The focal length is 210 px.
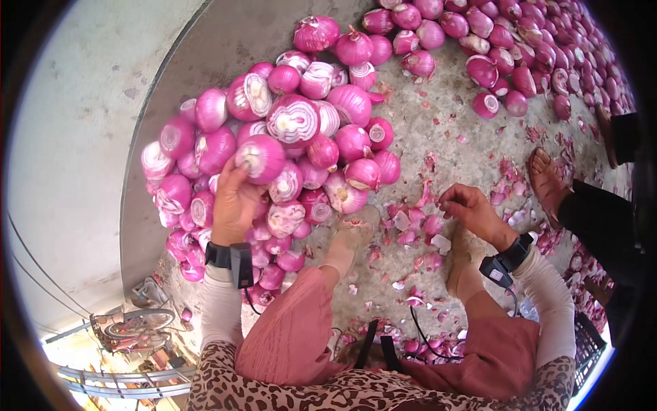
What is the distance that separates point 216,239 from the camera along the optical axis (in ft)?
0.940

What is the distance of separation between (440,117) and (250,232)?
534 mm

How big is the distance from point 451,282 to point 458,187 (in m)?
0.291

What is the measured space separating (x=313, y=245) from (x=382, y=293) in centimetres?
24.8

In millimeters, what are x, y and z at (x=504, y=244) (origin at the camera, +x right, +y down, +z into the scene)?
(271, 68, 237)

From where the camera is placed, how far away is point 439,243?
1.549ft

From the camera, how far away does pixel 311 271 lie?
0.302 meters

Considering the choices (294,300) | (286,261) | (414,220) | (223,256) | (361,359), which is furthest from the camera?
(286,261)

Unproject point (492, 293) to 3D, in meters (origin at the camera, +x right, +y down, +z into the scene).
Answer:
(0.493, 0.281, 0.448)

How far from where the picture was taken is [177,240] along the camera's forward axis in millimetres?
436

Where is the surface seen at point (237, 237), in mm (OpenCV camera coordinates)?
(-142, 58, 298)

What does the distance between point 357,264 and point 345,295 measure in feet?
0.390

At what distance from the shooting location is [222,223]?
0.925 feet

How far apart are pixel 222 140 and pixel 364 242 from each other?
387 millimetres

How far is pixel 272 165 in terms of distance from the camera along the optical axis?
296 millimetres

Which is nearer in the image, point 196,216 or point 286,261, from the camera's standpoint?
point 196,216

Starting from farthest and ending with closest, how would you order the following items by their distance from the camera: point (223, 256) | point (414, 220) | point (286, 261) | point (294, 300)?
point (286, 261) → point (414, 220) → point (223, 256) → point (294, 300)

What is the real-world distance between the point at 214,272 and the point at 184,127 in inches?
11.26

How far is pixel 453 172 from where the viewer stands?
0.437m

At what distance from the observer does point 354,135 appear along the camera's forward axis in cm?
39.2

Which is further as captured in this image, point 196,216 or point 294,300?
point 196,216

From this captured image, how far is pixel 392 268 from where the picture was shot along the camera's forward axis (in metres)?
0.529
